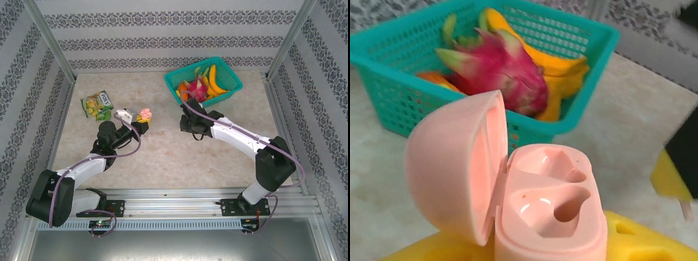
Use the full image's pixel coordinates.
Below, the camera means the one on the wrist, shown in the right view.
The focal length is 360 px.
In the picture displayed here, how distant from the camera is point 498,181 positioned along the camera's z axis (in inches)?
3.30

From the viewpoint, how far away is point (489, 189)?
77 mm

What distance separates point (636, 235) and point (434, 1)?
22.57 inches

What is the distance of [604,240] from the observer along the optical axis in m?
0.064

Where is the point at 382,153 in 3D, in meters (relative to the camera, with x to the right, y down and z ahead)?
(-0.156, 0.025, 0.403)

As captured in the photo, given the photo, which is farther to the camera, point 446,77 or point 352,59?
point 446,77

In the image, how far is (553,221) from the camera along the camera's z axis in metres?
0.076

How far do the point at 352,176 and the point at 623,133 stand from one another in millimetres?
351

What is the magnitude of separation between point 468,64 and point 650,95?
14.33 inches

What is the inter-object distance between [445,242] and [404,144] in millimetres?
366

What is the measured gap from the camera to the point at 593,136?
1.638ft

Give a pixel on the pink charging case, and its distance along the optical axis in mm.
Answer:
[549,231], 74 mm

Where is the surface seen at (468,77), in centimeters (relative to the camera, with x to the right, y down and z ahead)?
(-6.5, -6.4, 43.0)

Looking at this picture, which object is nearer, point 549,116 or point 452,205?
point 452,205

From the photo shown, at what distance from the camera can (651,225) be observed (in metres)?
0.380

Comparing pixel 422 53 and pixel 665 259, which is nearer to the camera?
pixel 665 259

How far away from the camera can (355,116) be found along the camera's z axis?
1.468ft

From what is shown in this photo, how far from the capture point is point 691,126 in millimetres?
201
